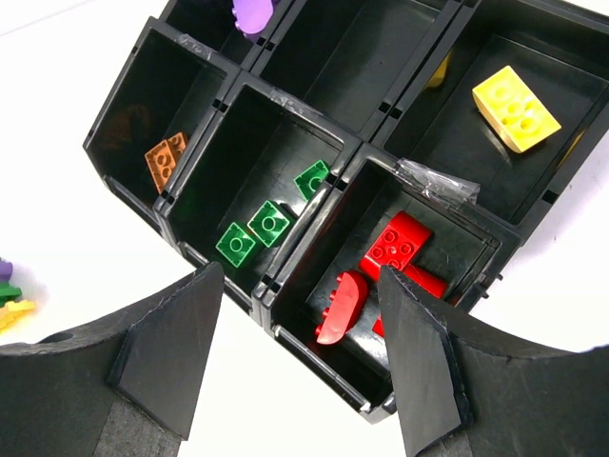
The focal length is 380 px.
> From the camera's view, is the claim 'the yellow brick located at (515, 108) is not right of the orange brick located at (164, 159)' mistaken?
yes
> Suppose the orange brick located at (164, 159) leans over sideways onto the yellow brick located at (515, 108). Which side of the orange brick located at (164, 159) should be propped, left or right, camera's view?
right
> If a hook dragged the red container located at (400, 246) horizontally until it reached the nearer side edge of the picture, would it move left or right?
right
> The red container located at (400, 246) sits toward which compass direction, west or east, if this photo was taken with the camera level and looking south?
west
